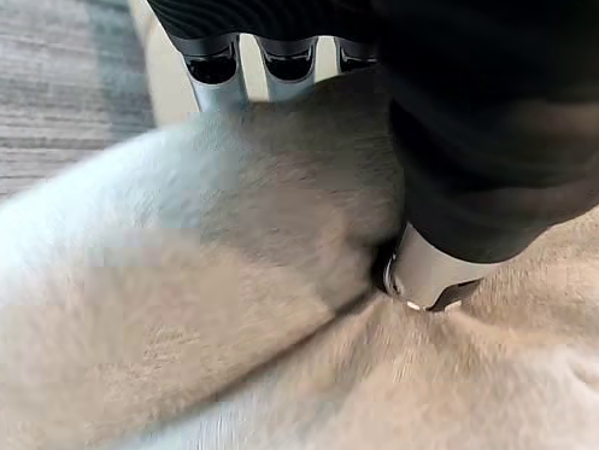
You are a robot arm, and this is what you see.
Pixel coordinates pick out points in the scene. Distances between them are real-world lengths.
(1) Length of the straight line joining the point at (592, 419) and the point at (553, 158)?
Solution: 7.8 cm.
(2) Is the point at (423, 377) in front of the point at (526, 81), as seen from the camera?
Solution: No.
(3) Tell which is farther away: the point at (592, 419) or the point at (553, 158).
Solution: The point at (592, 419).
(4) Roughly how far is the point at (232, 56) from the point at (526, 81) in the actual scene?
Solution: 8.2 cm.
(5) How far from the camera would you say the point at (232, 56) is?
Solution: 10.6 cm.
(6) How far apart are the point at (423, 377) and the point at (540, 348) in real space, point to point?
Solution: 3.3 cm.
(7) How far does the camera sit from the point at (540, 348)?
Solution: 9.4 cm.
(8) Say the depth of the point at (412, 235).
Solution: 7.6 cm.
